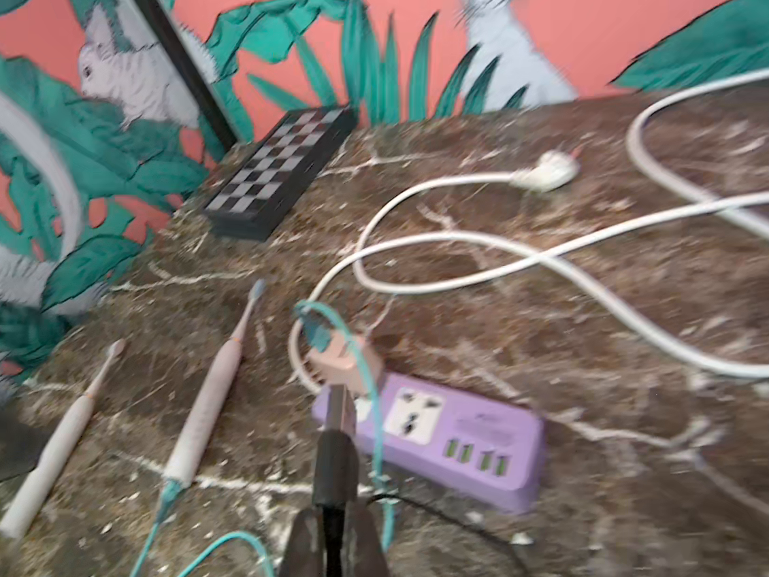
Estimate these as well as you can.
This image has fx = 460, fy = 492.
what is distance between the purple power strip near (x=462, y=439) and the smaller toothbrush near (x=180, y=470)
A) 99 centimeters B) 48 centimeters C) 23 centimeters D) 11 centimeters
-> C)
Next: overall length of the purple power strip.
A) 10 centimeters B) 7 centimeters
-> A)
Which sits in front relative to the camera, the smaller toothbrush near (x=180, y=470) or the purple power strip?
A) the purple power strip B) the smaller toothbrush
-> A)
